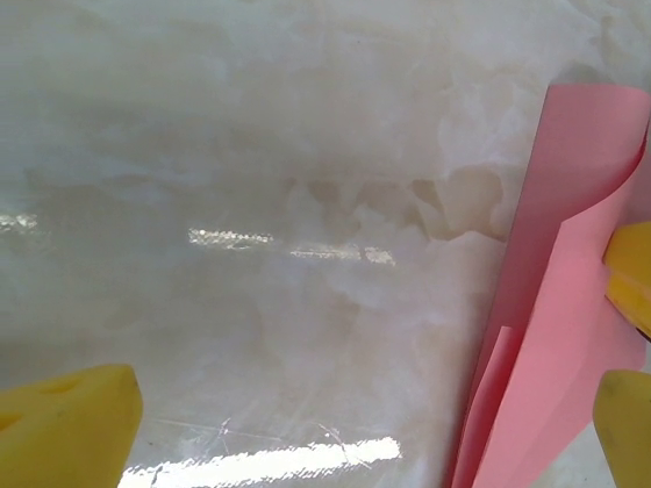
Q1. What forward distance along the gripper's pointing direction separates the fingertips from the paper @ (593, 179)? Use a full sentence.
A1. To be level with the paper @ (593, 179), the gripper must still advance 3.8 inches.

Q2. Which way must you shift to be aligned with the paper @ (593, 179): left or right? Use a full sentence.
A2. To grasp the paper @ (593, 179), the jaws have to slide right.

